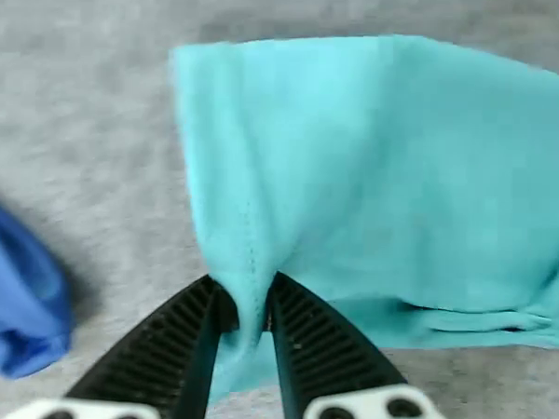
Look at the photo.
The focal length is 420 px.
How far is the spot at pixel 128,126 from where the picture was taken?
a. 16.5 centimetres
b. 8.7 centimetres
-> a.
Which is closest to the camera between the spot at pixel 18,403 and the spot at pixel 394,406?
a. the spot at pixel 18,403
b. the spot at pixel 394,406
-> b.
What's the as-the-crow-flies distance from the spot at pixel 11,365 to the spot at pixel 18,403?
a. 6.7 centimetres
b. 14.4 centimetres
-> a.
